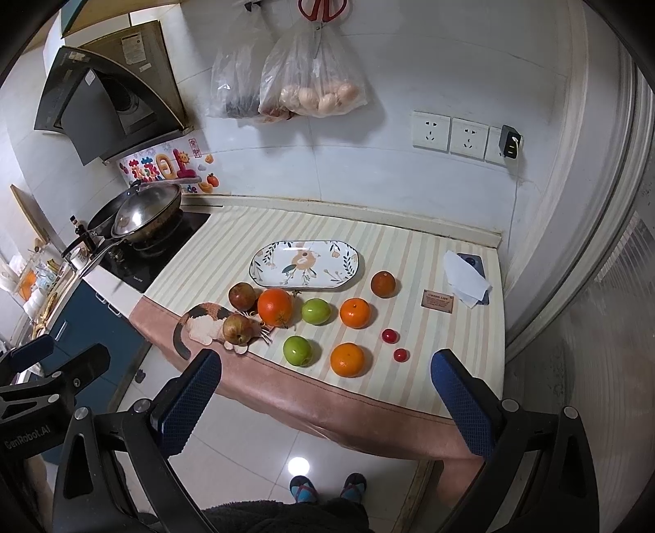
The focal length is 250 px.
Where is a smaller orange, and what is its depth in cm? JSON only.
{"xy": [355, 311], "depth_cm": 49.2}
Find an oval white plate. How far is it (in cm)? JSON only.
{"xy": [285, 263], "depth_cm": 65.1}
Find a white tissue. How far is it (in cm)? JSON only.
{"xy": [469, 285], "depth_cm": 50.9}
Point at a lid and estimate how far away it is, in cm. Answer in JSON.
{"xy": [144, 204], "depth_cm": 67.8}
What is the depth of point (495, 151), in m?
0.427
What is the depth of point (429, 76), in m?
0.367
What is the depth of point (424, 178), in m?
0.571
